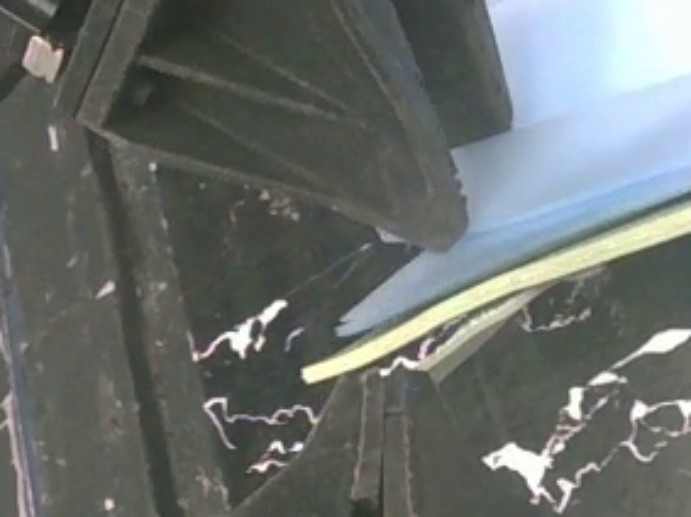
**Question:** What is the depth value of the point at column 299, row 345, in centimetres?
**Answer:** ~32 cm.

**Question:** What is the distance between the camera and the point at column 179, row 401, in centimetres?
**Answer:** ~36 cm.

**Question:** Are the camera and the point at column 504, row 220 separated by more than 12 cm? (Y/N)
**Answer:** Y.

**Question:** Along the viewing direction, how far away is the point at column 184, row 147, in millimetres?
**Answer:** ~212 mm.

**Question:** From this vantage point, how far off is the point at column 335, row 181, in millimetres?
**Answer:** ~221 mm.

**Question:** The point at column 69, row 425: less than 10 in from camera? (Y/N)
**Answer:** N.

